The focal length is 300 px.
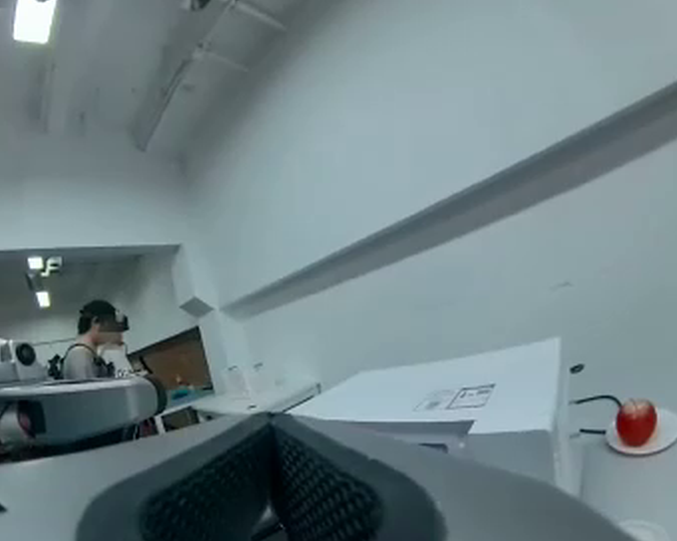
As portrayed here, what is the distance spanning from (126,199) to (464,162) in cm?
261.4

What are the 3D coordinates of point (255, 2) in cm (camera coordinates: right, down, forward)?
(-45.8, -176.4, 153.1)

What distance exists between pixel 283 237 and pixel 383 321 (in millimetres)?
832

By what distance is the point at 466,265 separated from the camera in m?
1.410

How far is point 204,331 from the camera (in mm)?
2695

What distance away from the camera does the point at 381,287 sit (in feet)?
5.594

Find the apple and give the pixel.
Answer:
(638, 418)

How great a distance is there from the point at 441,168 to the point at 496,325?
2.450 ft

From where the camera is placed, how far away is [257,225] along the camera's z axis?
2.100 metres

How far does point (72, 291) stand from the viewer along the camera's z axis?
3.787 meters

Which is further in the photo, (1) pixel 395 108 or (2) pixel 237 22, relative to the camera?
(2) pixel 237 22

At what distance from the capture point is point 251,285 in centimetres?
221.9

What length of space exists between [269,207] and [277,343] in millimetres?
1045

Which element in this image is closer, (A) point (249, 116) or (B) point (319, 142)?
(B) point (319, 142)

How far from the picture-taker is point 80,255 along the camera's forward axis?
2.014 meters

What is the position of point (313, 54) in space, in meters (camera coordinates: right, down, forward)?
(-0.105, -1.328, 1.622)

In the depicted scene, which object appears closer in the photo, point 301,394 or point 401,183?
point 401,183

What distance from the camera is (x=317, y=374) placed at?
81.10 inches
